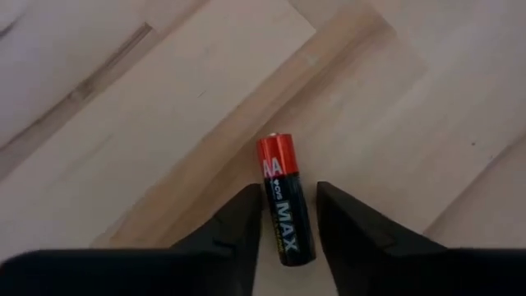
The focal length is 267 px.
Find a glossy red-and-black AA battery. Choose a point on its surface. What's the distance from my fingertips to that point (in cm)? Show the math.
Where the fingertips would meet: pixel (289, 197), depth ≈ 11.0 cm
Glossy red-and-black AA battery: pixel (283, 201), depth ≈ 9.8 cm
Forward = object depth − fingertip depth = 9.8 − 11.0 = -1.2 cm
Right of the fingertips ≈ -0.3 cm
Down from the fingertips ≈ 0.0 cm
Distance = √(forward² + right² + down²) = √((-1.2)² + (-0.3)² + 0.0²) = 1.2 cm
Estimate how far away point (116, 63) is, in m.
0.112
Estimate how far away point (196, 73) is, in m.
0.113
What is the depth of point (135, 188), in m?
0.108
